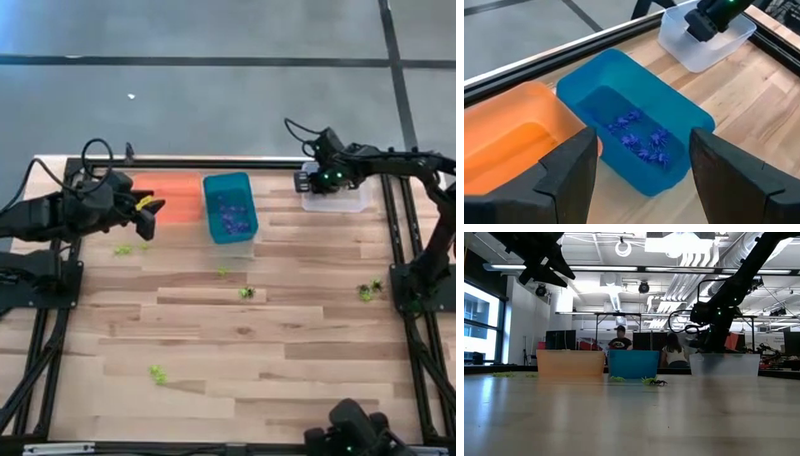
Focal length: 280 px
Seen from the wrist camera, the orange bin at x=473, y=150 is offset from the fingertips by 0.18m left.
